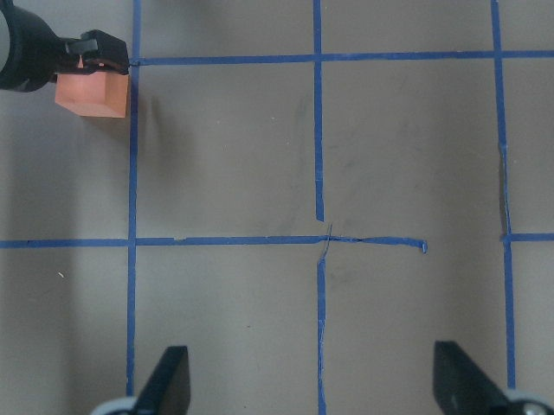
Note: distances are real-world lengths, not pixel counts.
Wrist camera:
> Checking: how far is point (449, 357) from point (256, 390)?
0.425 m
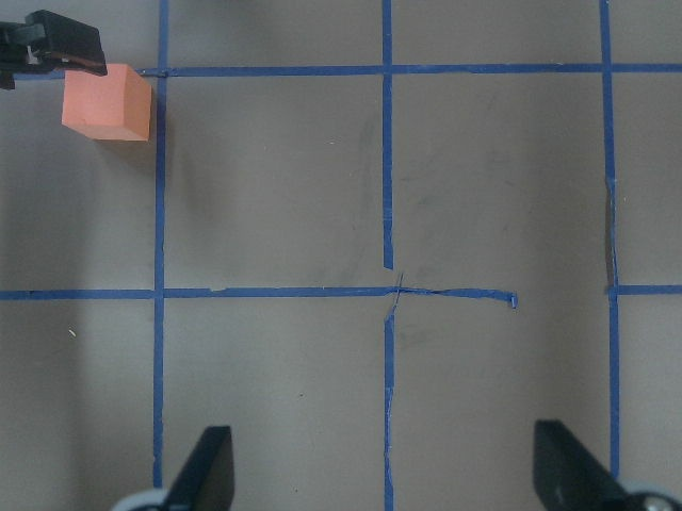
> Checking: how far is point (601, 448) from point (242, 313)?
0.404 m
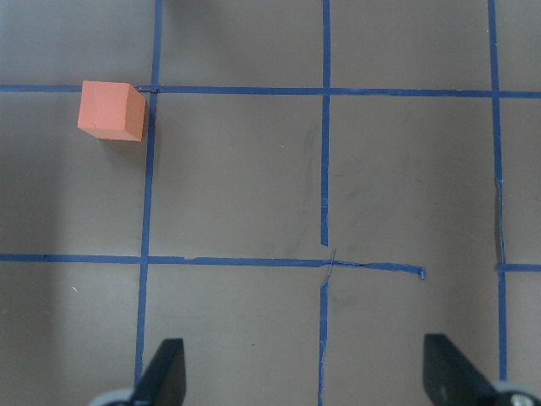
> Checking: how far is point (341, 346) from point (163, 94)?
0.424 m
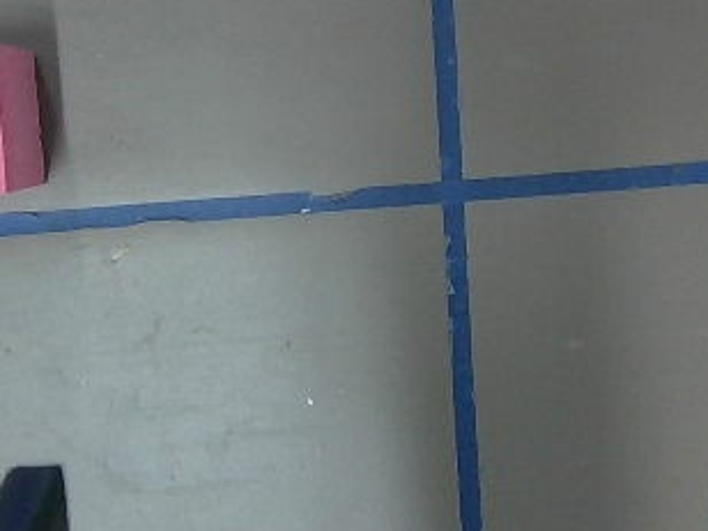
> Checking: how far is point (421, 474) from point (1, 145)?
0.240 m
